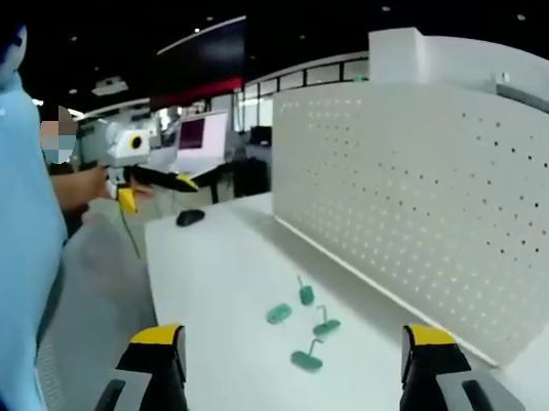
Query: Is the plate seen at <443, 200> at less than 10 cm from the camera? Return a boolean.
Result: false
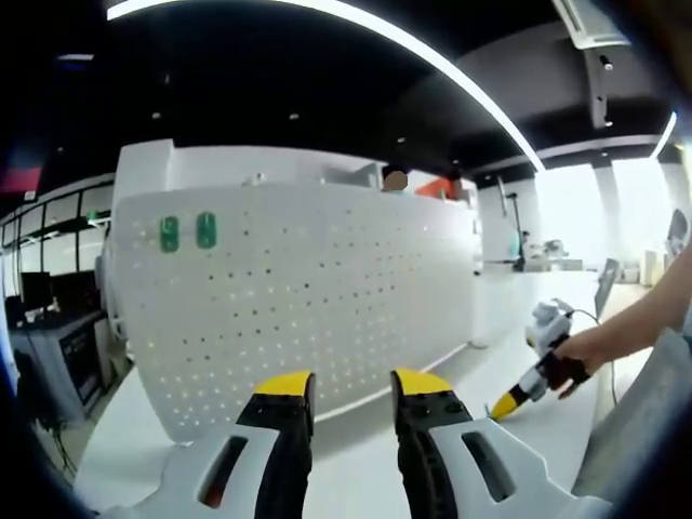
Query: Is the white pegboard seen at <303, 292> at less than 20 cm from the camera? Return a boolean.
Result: false
